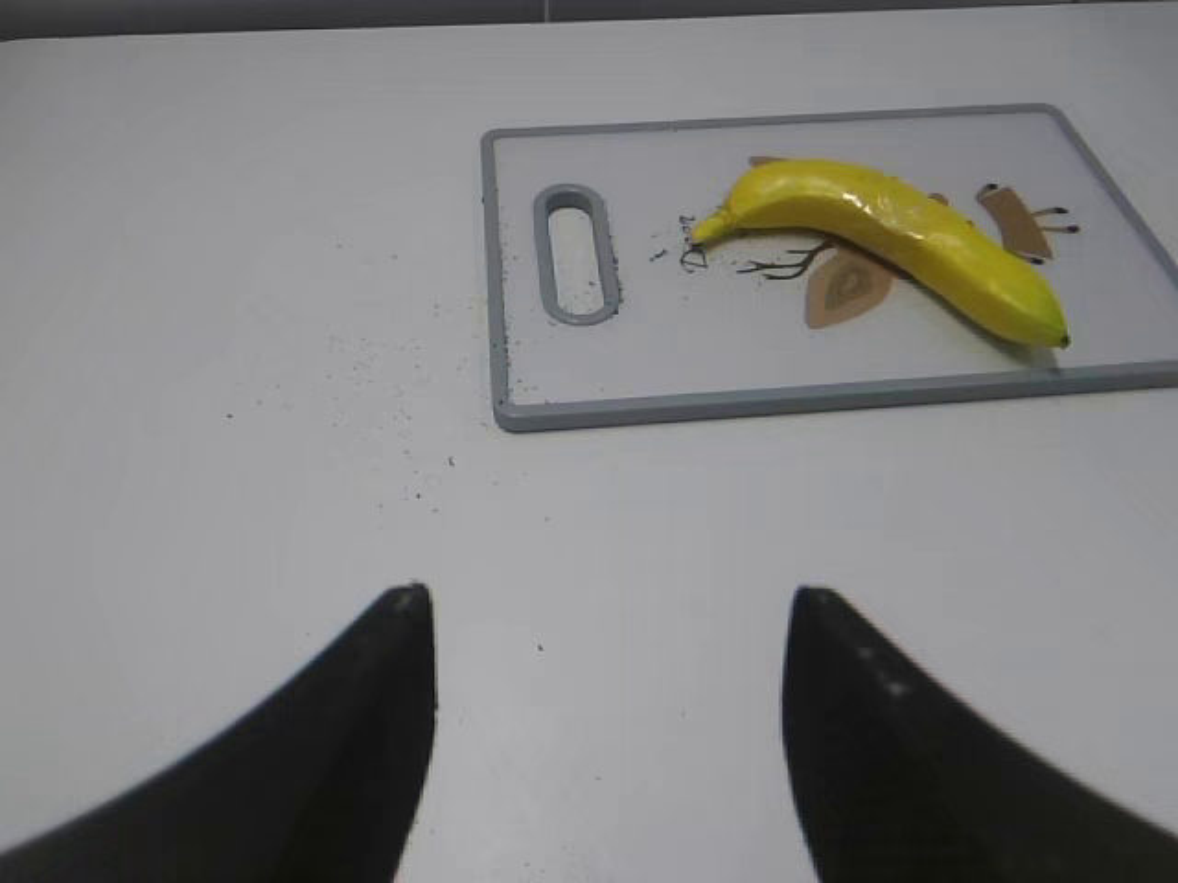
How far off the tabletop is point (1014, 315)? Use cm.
2.9 cm
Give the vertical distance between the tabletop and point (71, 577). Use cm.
0.0 cm
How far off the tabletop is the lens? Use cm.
33.2 cm
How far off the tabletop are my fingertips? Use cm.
21.8 cm
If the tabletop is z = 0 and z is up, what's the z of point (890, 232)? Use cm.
2.9 cm
